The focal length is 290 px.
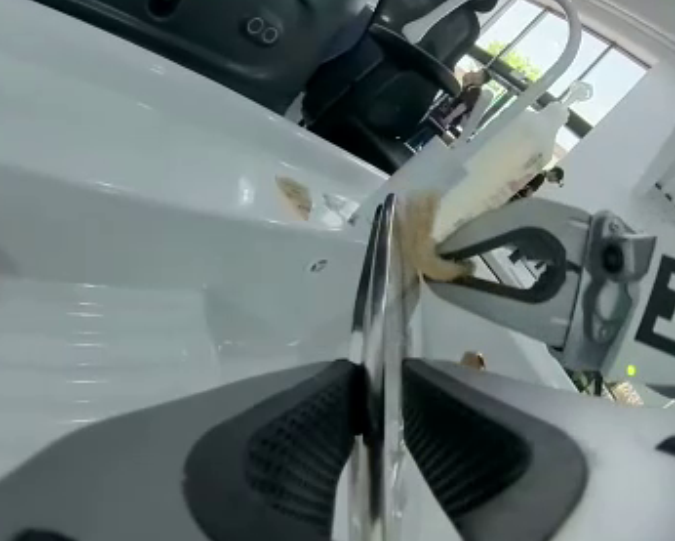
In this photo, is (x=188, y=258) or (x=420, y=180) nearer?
(x=188, y=258)

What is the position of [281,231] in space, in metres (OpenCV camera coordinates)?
(-0.039, -0.027, 0.206)

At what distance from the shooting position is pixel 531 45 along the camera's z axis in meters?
3.789

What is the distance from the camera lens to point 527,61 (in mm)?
3884

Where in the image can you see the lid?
(381, 307)

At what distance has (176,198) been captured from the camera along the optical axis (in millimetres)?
148

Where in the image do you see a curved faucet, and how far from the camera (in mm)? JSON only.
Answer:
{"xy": [570, 20], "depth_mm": 185}

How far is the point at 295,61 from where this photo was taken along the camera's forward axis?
351mm

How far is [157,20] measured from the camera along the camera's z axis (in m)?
0.207

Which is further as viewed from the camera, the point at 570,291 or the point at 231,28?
the point at 231,28

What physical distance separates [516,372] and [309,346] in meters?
0.304

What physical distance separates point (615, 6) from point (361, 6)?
5.886 m

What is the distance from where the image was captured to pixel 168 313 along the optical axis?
170mm

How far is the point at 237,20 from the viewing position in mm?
250

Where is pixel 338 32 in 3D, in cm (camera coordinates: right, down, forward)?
(-0.9, -35.1, 35.1)

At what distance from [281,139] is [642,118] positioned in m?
5.265

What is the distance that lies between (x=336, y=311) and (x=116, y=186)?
26.2 cm

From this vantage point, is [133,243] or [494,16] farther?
[494,16]

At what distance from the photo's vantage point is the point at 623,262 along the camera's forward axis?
0.396 feet
